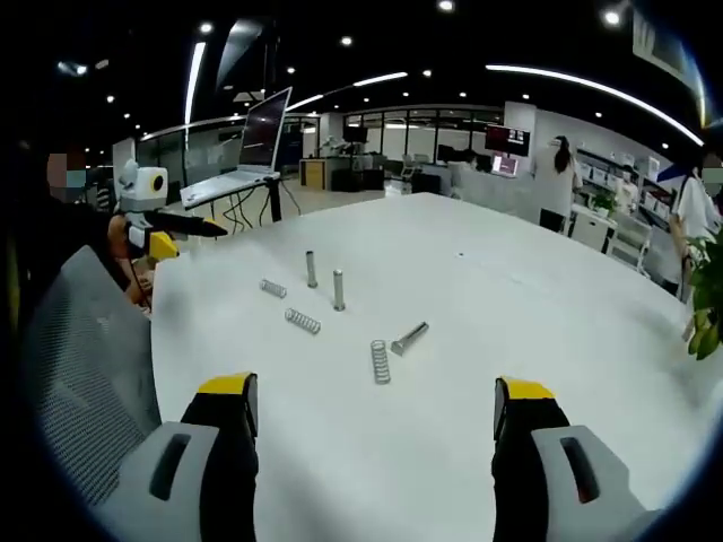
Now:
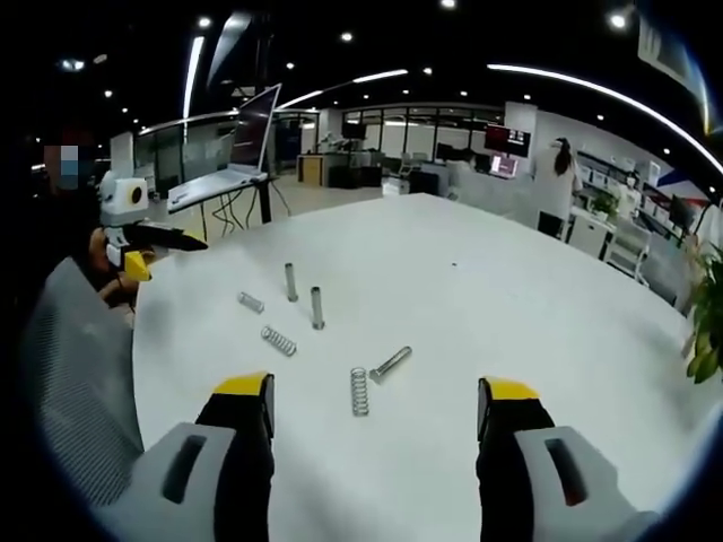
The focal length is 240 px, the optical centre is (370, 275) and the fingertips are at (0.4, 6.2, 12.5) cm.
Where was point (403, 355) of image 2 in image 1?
[421, 330]
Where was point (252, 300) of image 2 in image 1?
[274, 287]
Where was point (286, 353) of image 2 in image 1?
[311, 332]
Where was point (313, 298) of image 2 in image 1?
[335, 282]
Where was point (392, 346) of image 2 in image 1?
[410, 323]
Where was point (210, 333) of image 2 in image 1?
[232, 319]
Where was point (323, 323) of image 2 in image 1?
[343, 305]
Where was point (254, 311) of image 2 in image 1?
[276, 296]
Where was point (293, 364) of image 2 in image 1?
[316, 341]
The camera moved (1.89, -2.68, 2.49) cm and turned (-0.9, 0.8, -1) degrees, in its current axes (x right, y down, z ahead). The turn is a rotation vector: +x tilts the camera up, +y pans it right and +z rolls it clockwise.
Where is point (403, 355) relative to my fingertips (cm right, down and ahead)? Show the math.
Same point in image 1: (421, 330)
Lens distortion: too large to triangulate
Estimated depth ≈ 26.4 cm
Right of the camera ≈ 3.8 cm
Down from the camera ≈ 9.2 cm
Offset = (right, down, depth) - fingertips = (3.8, 9.2, 26.4) - (0.4, 6.2, 12.5) = (3.4, 3.0, 13.9) cm
Is that point where the fingertips would close? no
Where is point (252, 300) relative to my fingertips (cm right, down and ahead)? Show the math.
Same point in image 1: (274, 287)
Lens distortion: too large to triangulate
Estimated depth ≈ 32.3 cm
Right of the camera ≈ -17.5 cm
Down from the camera ≈ 3.7 cm
Offset = (right, down, depth) - fingertips = (-17.5, 3.7, 32.3) - (0.4, 6.2, 12.5) = (-17.9, -2.5, 19.8) cm
Is that point where the fingertips would close? no
